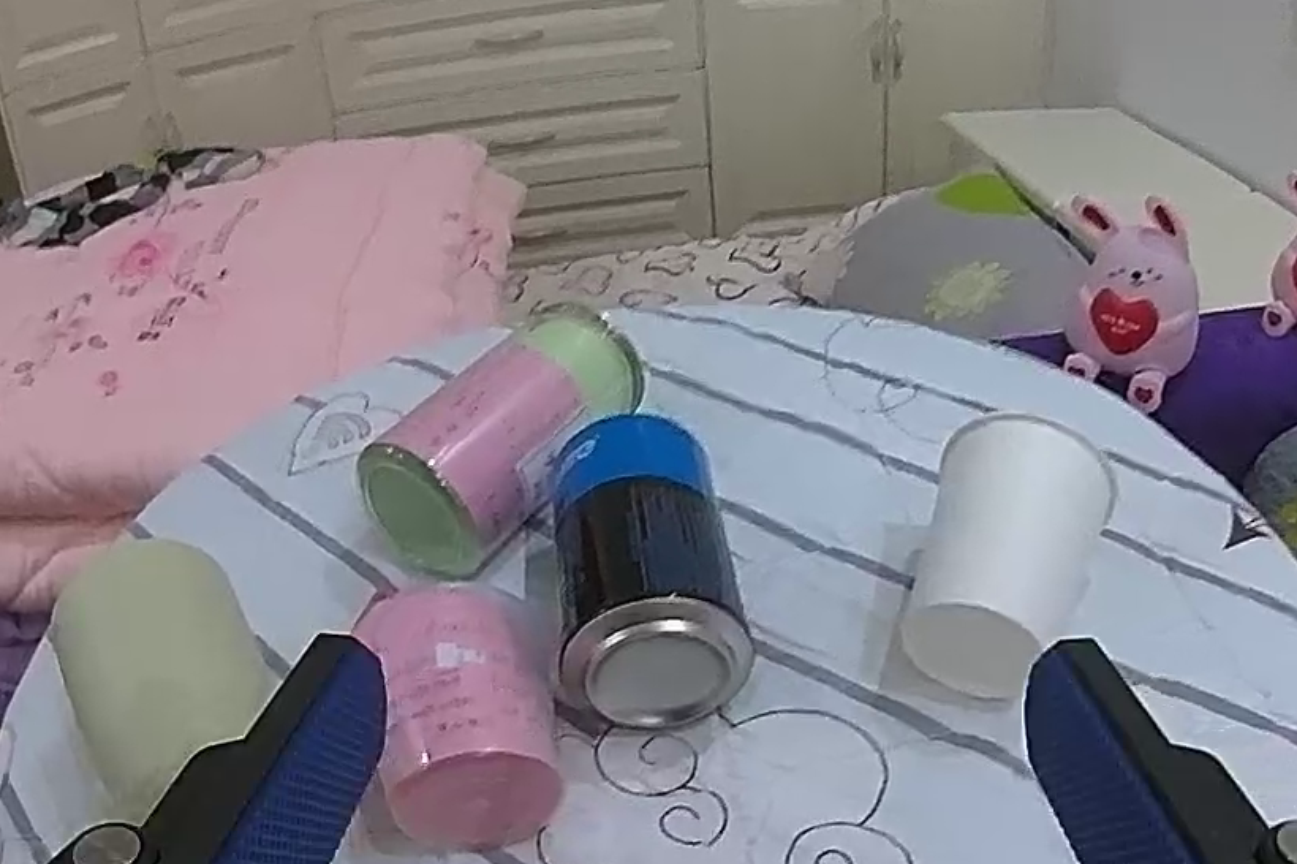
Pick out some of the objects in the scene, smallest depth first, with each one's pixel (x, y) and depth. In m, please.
- pink cup: [468, 761]; 0.260 m
- black and blue can: [657, 633]; 0.301 m
- white paper cup: [1024, 502]; 0.327 m
- pink and green can: [462, 470]; 0.373 m
- pink bunny toy: [1134, 314]; 0.708 m

